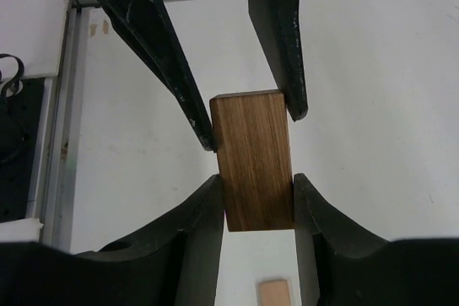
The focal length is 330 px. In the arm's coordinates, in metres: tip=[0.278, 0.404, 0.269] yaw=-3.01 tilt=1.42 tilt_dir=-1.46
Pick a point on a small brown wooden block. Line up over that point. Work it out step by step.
Small brown wooden block: at (250, 120)
Spot straight below the gripper: (260, 182)
Offset right in the picture ≈ -0.006 m
Offset up in the picture ≈ 0.016 m
Picture right, in the arm's axes = (cos(yaw), sin(yaw)) = (cos(-3.01), sin(-3.01)) = (-0.991, -0.131)
Picture up, in the arm's axes = (-sin(yaw), cos(yaw)) = (0.131, -0.991)
Move = offset right × picture right + offset up × picture up = -0.006 × (-0.991, -0.131) + 0.016 × (0.131, -0.991) = (0.008, -0.015) m
Target = tip + move = (0.278, 0.404) + (0.008, -0.015) = (0.286, 0.389) m
Distance to move = √(0.008² + (-0.015)²) = 0.017 m
Lined up to begin with (within 0.02 m)? 0.017 < 0.02, so yes
